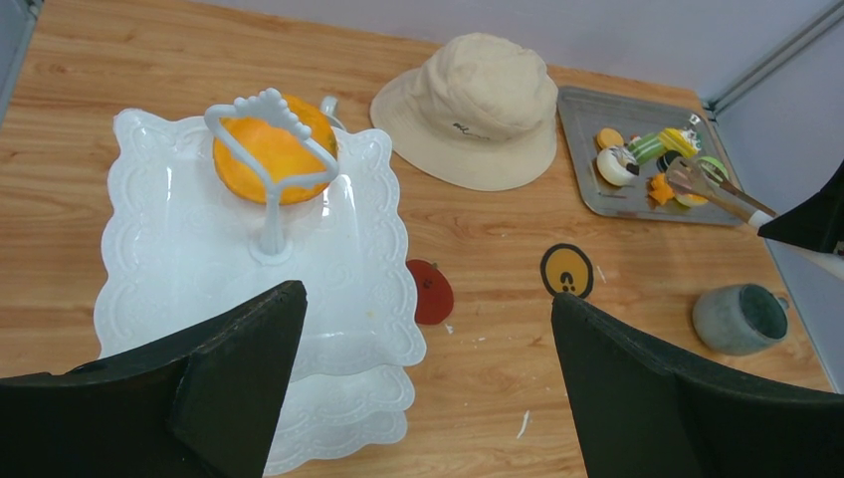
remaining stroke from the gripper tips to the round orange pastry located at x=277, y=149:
94 millimetres
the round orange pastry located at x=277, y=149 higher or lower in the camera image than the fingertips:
Higher
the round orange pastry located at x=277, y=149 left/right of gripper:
Left
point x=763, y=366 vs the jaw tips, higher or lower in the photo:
Lower
